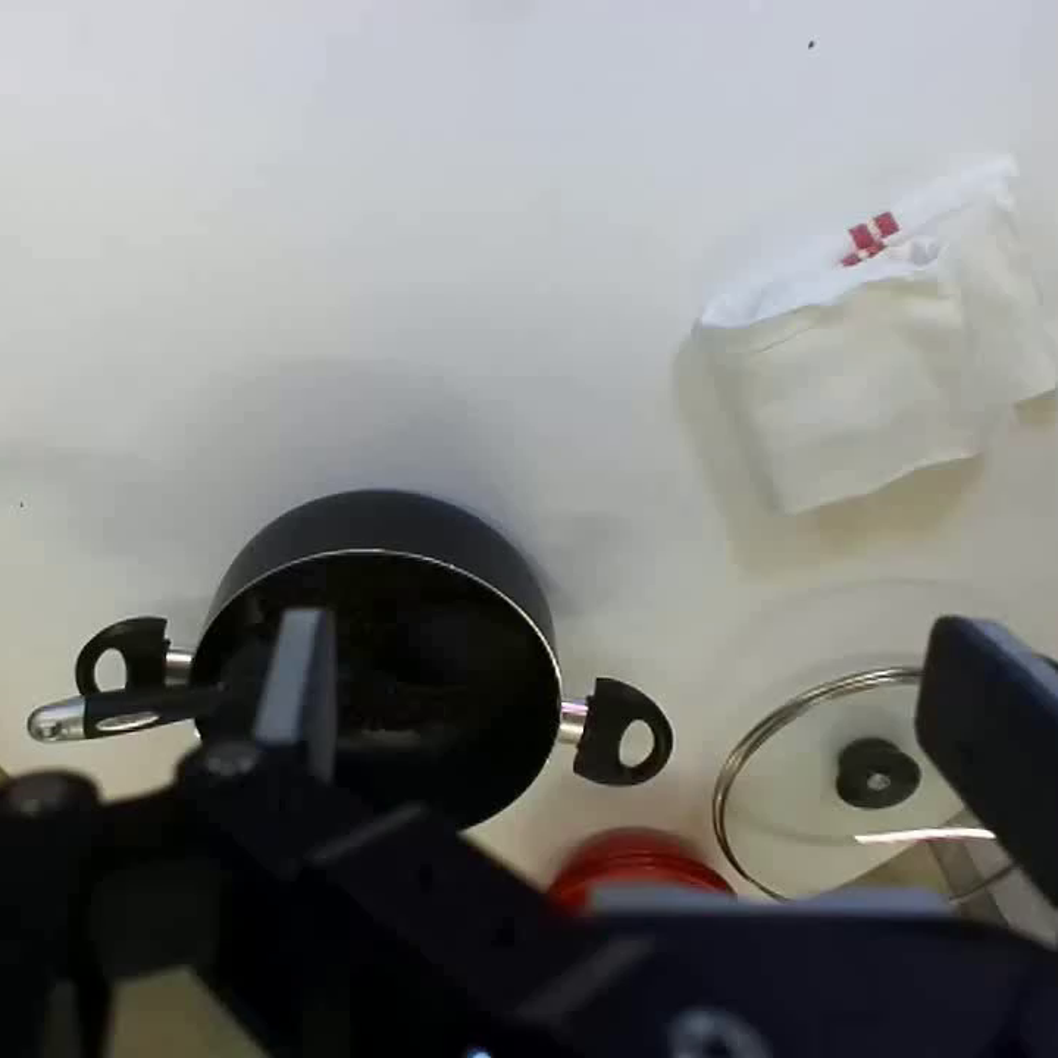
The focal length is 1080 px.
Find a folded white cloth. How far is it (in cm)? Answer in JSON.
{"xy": [870, 384], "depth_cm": 66.4}
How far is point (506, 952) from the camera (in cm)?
8.3
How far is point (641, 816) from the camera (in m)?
0.873
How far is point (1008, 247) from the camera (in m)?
0.627
